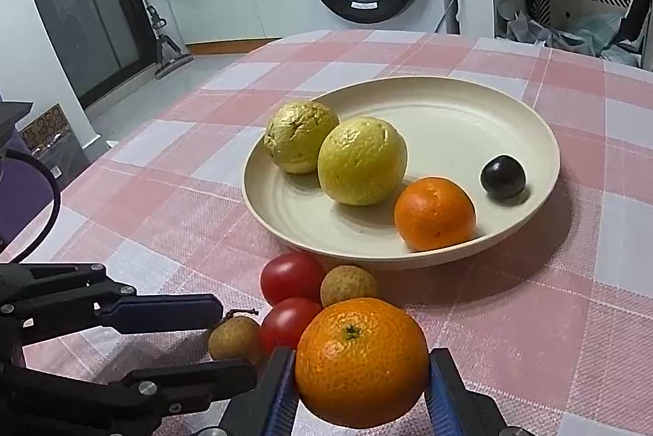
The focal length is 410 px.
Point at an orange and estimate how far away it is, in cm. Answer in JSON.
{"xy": [362, 361], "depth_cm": 10.4}
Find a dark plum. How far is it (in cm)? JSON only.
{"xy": [502, 177], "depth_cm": 21.4}
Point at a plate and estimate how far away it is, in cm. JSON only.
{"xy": [515, 120], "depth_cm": 25.7}
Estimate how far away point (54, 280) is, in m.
0.153
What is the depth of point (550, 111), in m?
0.294
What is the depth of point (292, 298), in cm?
17.4
